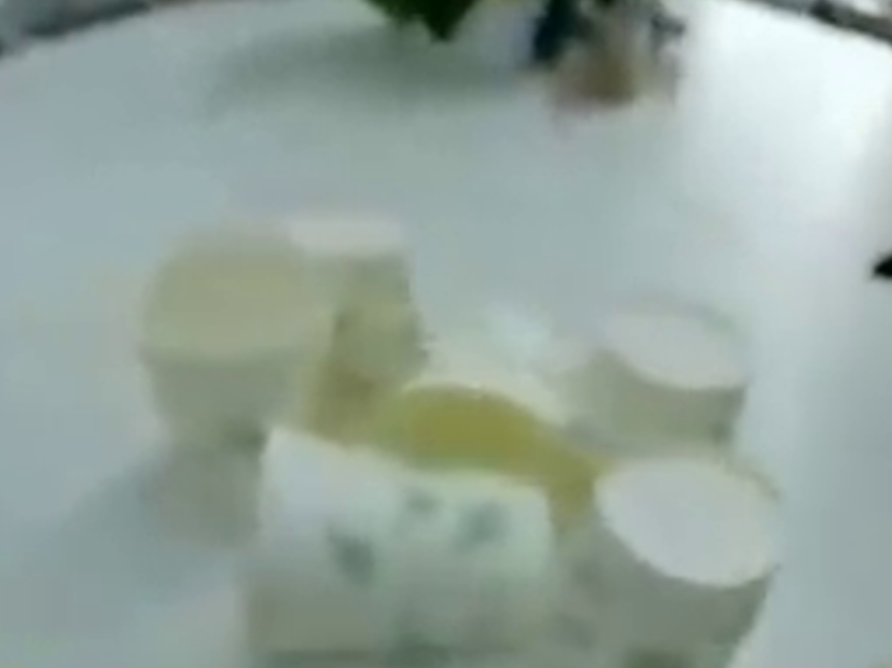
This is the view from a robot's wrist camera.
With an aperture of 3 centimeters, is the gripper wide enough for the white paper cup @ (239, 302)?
nope
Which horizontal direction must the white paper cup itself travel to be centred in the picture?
right
